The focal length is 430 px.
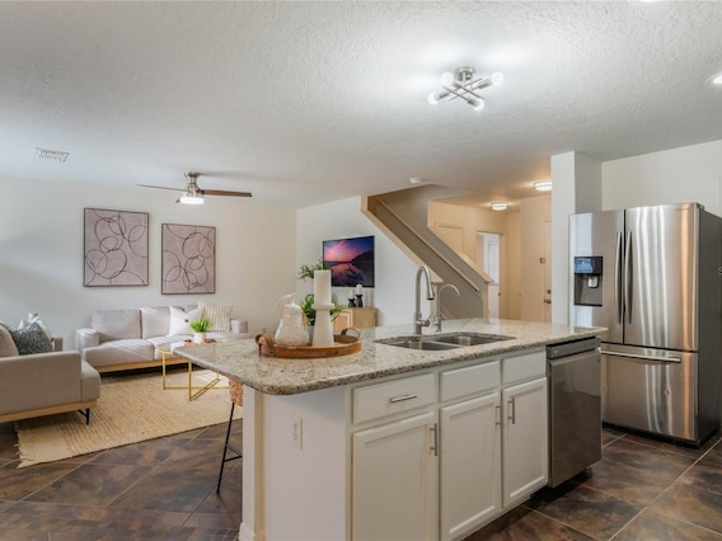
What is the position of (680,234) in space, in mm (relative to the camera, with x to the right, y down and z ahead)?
(2417, -274, 3293)

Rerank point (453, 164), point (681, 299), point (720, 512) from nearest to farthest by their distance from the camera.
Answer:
1. point (720, 512)
2. point (681, 299)
3. point (453, 164)

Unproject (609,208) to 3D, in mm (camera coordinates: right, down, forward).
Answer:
(2463, -611, 4311)

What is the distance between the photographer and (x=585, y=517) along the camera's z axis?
233 centimetres

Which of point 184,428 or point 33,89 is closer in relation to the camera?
point 33,89

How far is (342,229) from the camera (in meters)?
6.73

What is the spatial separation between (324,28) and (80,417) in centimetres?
392

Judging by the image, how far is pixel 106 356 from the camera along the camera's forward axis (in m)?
5.13

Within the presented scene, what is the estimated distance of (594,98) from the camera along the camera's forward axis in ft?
9.07

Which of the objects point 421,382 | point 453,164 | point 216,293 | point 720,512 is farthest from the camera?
point 216,293

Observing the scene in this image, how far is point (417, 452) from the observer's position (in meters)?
1.81

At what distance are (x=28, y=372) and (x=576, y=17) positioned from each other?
4.36 meters

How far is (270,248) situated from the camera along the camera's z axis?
7401 millimetres

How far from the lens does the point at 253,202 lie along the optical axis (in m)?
6.90

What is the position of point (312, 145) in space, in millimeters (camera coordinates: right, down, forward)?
(-425, -1087, 3752)

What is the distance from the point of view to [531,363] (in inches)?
94.5

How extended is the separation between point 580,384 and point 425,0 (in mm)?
2298

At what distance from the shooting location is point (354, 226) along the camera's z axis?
6.51 metres

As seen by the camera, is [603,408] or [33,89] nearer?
[33,89]

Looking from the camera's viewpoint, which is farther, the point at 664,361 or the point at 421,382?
the point at 664,361

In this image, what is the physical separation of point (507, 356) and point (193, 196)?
12.4 feet

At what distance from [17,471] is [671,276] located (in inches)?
192

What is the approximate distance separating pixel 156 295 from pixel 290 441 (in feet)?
17.0
